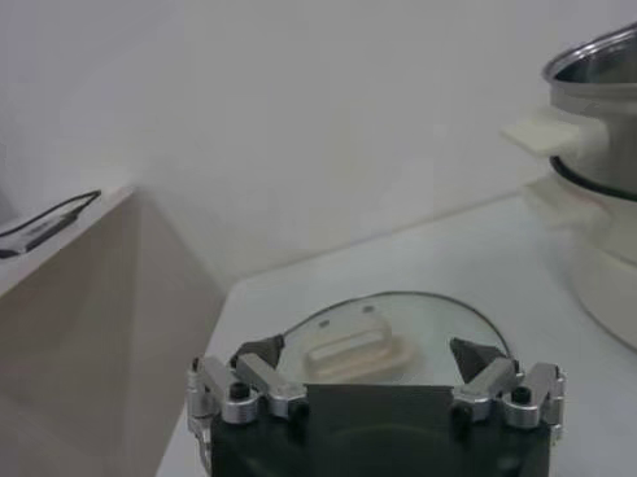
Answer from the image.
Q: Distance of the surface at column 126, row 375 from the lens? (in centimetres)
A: Around 82.0 centimetres.
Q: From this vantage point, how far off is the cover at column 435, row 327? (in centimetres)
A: The camera is 44.0 centimetres from the cover at column 435, row 327.
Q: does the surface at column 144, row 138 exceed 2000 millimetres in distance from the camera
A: No.
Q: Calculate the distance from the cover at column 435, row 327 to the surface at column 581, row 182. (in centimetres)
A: My estimate is 20.8 centimetres.
